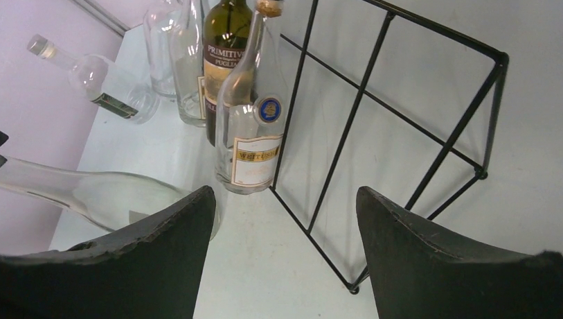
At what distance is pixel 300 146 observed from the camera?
45.4cm

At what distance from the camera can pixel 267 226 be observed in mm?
433

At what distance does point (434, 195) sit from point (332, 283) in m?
0.16

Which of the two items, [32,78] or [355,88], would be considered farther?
[32,78]

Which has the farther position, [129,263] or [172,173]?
[172,173]

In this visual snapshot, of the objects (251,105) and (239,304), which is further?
(239,304)

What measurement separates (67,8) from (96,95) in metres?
0.42

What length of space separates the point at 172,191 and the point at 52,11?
707mm

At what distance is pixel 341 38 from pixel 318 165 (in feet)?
0.73

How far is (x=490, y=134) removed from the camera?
0.34 m

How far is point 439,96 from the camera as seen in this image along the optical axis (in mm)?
379

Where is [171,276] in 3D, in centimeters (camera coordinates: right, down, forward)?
(-3.6, 3.8, 9.7)

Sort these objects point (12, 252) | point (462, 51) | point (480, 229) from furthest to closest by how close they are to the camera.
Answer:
point (12, 252)
point (462, 51)
point (480, 229)

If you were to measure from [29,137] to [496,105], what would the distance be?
0.93 m

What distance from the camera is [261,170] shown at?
0.39 m

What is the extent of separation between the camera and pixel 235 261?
439 mm

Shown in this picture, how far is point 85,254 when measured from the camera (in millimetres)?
70

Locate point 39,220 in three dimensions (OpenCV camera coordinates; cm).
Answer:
(-58.2, 14.6, 71.7)

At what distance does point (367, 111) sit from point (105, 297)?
0.40 meters

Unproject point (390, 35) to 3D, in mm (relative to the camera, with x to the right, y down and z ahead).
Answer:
(164, -187, 446)

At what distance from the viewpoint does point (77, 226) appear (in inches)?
26.09

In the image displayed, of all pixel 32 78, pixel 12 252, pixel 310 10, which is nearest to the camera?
pixel 310 10

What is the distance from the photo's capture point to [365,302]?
338 millimetres
